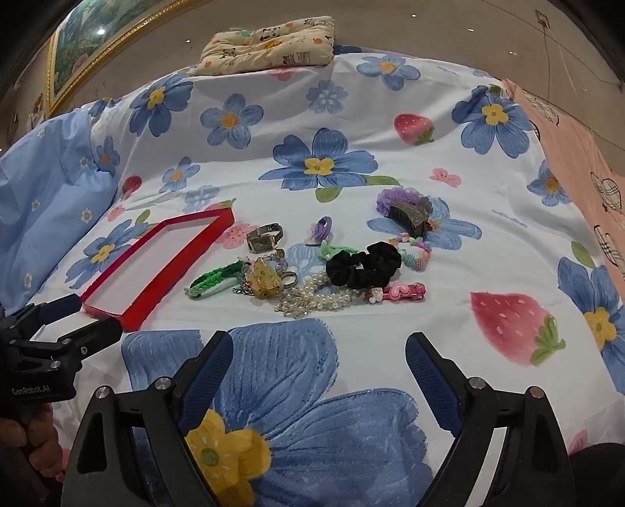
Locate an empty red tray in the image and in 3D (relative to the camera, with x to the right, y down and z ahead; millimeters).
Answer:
(180, 269), at (-195, 2, 303)

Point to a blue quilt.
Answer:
[43, 195]

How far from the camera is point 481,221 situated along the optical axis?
1.111 feet

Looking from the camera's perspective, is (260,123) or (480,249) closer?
(480,249)

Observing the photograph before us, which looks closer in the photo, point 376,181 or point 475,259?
point 475,259

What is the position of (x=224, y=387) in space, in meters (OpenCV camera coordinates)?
(-0.070, 0.091, 0.156)

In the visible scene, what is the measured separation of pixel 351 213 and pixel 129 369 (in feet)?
1.238

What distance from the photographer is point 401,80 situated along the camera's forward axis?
1.594 feet

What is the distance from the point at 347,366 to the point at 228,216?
349mm

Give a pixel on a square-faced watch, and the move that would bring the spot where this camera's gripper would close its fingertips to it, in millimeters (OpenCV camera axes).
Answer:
(264,238), offset (-76, -77, 200)

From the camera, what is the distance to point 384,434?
4.96 inches

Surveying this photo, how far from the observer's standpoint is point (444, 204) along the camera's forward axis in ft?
1.255

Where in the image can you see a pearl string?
(324, 298)

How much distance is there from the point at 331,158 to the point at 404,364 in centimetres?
53.9

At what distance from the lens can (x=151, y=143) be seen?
1.835 ft

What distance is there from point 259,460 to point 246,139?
67.7 cm

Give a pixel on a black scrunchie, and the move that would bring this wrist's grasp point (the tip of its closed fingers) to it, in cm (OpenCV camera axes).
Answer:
[363,269], offset (4.5, -3.5, 11.0)

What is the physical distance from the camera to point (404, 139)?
0.539 m

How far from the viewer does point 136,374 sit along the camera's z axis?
0.160m

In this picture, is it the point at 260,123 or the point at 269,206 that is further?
the point at 260,123

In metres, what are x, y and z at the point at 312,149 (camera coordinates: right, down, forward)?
(-0.014, -0.316, 0.588)

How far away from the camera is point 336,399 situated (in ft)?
0.492

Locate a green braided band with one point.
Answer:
[214, 281]
